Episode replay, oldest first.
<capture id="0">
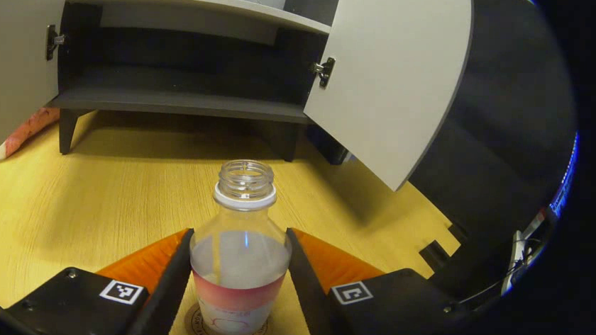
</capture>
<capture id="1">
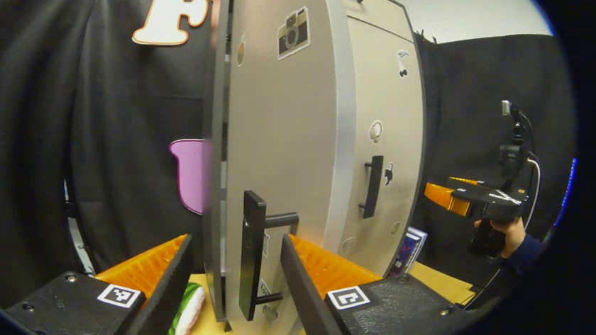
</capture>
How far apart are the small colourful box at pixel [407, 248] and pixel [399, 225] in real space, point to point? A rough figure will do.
~17 cm

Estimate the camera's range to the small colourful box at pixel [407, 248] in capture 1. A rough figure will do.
~63 cm

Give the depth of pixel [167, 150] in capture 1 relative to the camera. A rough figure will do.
~56 cm

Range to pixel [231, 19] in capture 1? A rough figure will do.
~28 cm

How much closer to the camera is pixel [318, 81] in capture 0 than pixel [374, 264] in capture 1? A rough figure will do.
19 cm

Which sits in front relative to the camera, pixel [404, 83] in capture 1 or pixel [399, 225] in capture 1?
pixel [404, 83] in capture 1

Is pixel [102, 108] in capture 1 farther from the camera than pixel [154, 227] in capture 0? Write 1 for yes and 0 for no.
1

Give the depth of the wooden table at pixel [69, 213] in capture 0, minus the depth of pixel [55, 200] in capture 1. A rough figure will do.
-12 cm

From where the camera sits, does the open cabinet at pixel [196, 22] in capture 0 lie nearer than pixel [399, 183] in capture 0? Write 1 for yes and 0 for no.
0

